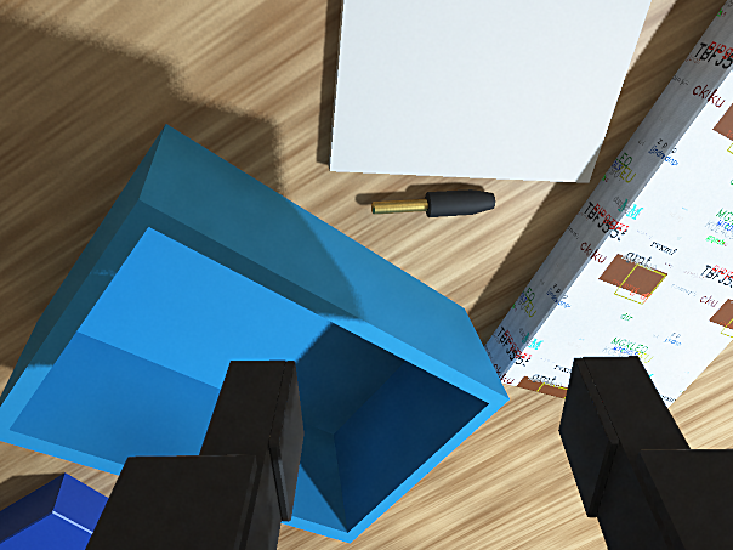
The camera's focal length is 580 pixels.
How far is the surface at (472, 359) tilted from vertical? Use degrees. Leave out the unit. 0
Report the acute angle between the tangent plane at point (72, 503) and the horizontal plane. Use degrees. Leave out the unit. 90
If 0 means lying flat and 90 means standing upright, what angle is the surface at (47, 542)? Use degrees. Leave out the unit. 0
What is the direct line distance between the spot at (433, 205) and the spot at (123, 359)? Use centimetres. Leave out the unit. 11
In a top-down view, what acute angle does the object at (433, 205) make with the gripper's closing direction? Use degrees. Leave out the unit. 2
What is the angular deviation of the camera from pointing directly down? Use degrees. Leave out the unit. 35
